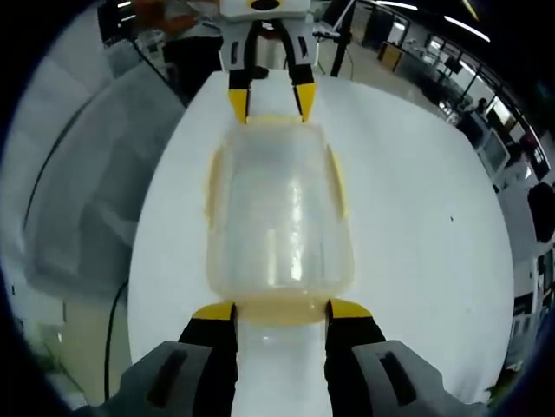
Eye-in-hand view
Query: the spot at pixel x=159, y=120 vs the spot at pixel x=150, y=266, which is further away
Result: the spot at pixel x=159, y=120
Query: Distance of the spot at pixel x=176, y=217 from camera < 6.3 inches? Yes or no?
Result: no
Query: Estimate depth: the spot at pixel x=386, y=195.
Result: approximately 10.8 inches
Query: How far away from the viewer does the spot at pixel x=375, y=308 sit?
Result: approximately 7.8 inches
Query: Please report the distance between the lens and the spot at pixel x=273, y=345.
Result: approximately 6.9 inches
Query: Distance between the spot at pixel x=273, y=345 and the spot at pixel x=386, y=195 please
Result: approximately 11.1 inches
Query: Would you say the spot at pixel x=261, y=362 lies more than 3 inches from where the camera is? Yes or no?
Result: yes
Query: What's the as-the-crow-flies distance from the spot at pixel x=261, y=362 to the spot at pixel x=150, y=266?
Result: approximately 7.5 inches
